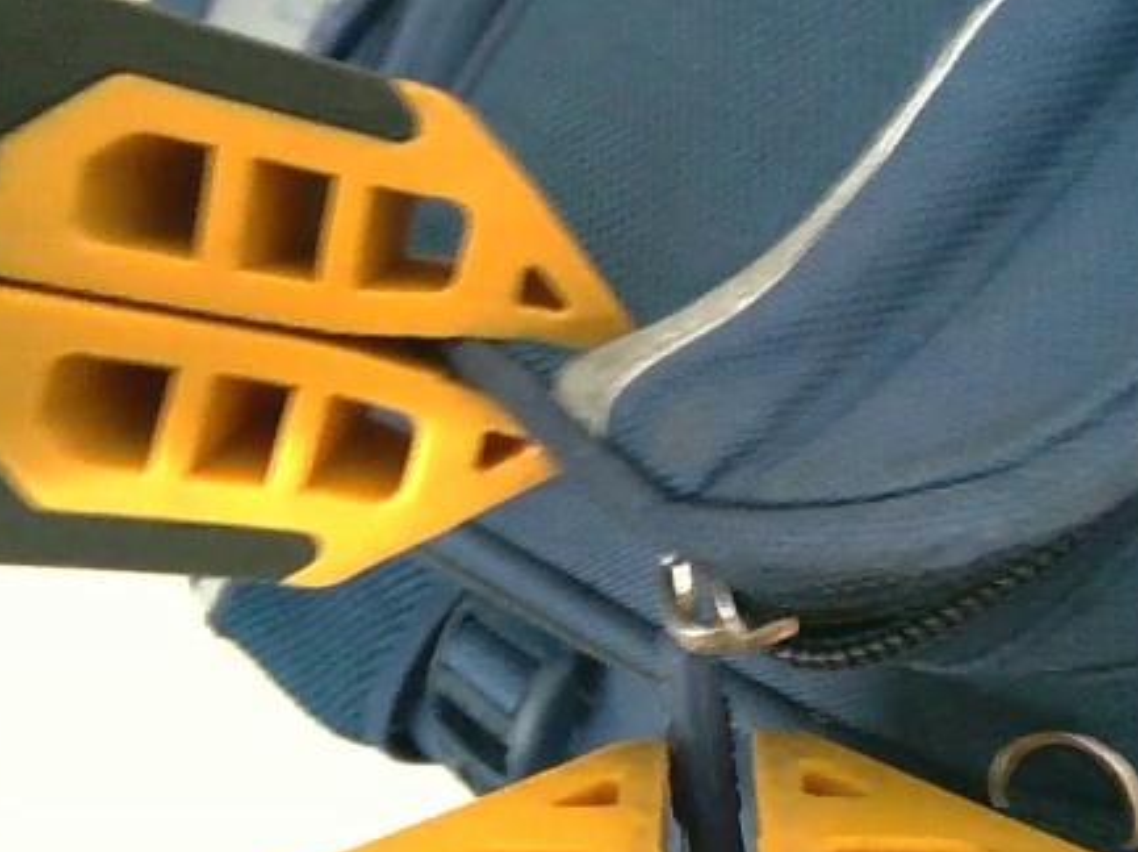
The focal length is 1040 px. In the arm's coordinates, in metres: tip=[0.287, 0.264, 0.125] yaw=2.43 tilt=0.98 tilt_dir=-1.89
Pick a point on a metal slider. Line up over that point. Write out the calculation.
Metal slider: pixel (721, 616)
Where the gripper would land: (716, 785)
Error right in the picture ≈ 0.005 m
Error up in the picture ≈ 0.014 m
Picture right, in the arm's axes = (cos(yaw), sin(yaw)) = (cos(2.43), sin(2.43)) = (-0.757, 0.653)
Picture up, in the arm's axes = (-sin(yaw), cos(yaw)) = (-0.653, -0.757)
Move = error right × picture right + error up × picture up = 0.005 × (-0.757, 0.653) + 0.014 × (-0.653, -0.757) = (-0.013, -0.007) m
New position = tip + move = (0.287, 0.264) + (-0.013, -0.007) = (0.274, 0.257) m
Distance to move = √((-0.013)² + (-0.007)²) = 0.015 m
Lined up before the move (within 0.02 m)? 0.015 < 0.02, so yes
